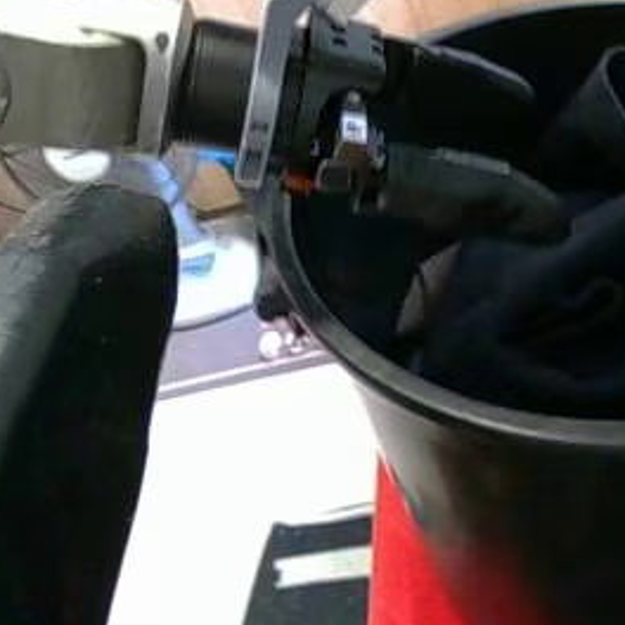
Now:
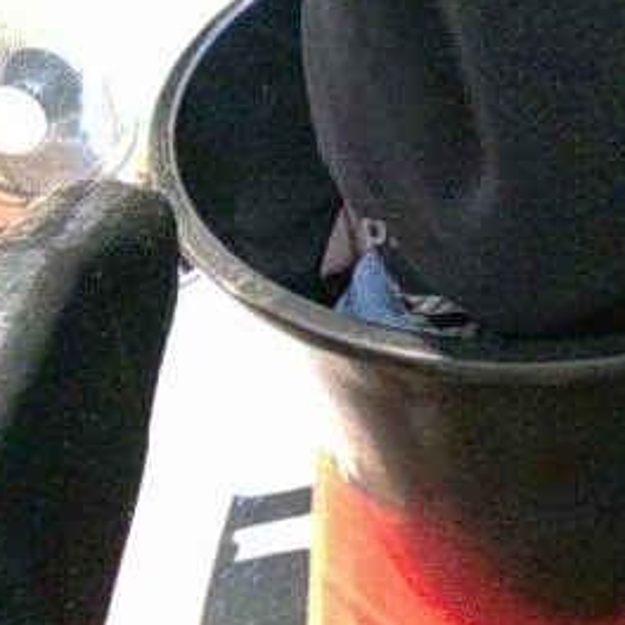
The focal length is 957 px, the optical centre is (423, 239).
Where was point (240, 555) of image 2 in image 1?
[281, 582]
